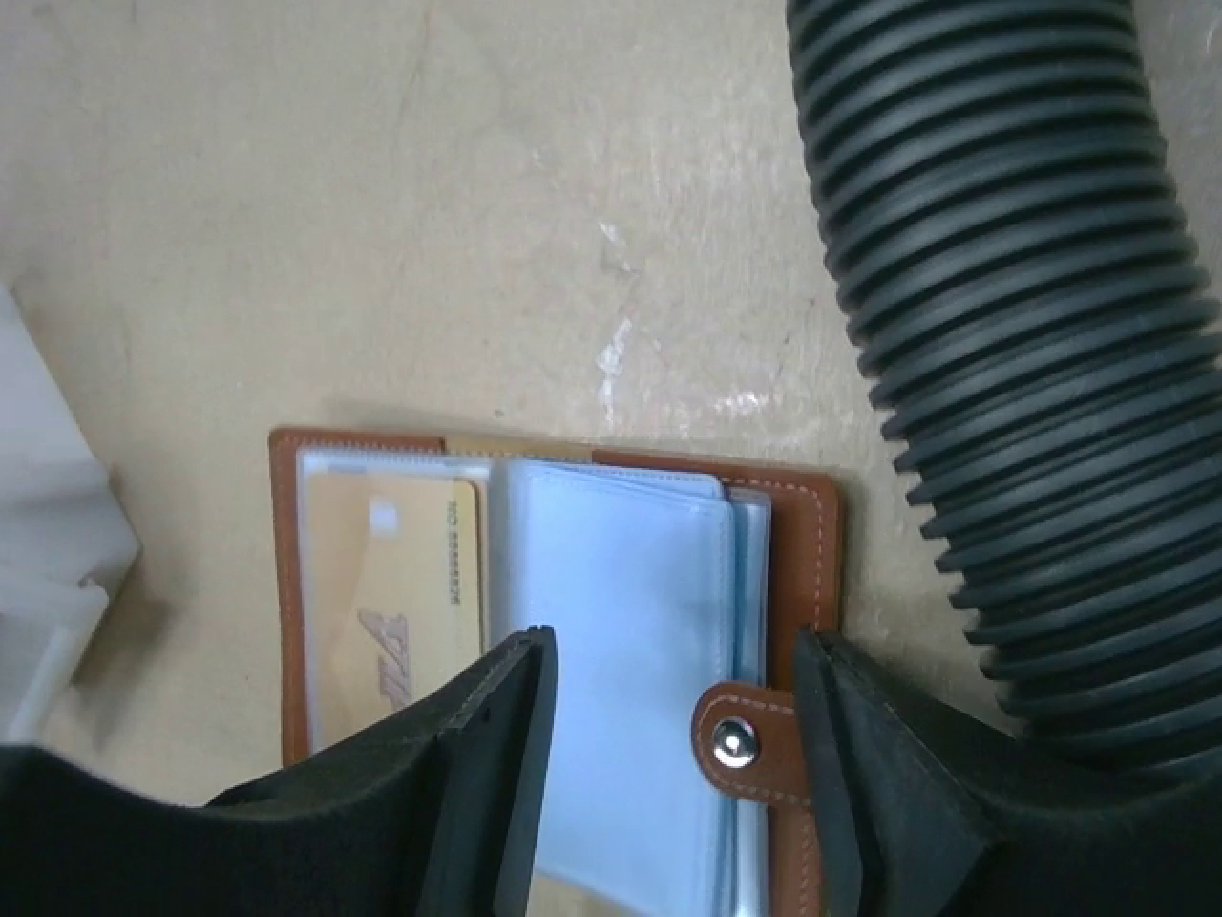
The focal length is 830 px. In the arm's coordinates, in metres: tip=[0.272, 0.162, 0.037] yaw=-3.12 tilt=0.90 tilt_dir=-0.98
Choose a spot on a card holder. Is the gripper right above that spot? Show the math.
Card holder: at (799, 495)
Where the gripper would land: (715, 602)
Offset right in the image ≈ 0.013 m
Offset up in the image ≈ 0.021 m
Image right, in the arm's axes = (cos(yaw), sin(yaw)) = (cos(-3.12), sin(-3.12)) = (-1.000, -0.022)
Image up, in the arm's axes = (-sin(yaw), cos(yaw)) = (0.022, -1.000)
Move = offset right · image right + offset up · image up = 0.013 · (-1.000, -0.022) + 0.021 · (0.022, -1.000) = (-0.013, -0.021) m
Target = tip + move = (0.272, 0.162) + (-0.013, -0.021) = (0.259, 0.141) m
Length of the move = √((-0.013)² + (-0.021)²) = 0.025 m
Lined up (within 0.02 m)? 0.025 ≥ 0.02, so no
